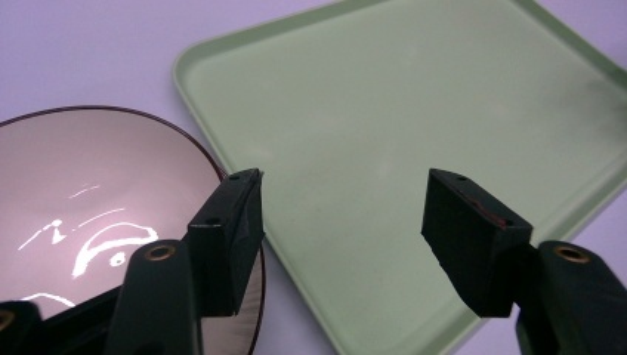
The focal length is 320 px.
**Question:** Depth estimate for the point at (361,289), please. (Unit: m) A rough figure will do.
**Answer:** 0.19

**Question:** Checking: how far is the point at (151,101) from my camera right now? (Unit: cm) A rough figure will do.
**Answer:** 23

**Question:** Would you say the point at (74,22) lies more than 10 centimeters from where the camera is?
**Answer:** yes

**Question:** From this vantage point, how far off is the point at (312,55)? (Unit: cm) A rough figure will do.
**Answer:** 27

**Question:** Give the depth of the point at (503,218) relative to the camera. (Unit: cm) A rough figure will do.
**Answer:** 7

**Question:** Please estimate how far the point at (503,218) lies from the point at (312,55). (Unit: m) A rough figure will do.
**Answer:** 0.23

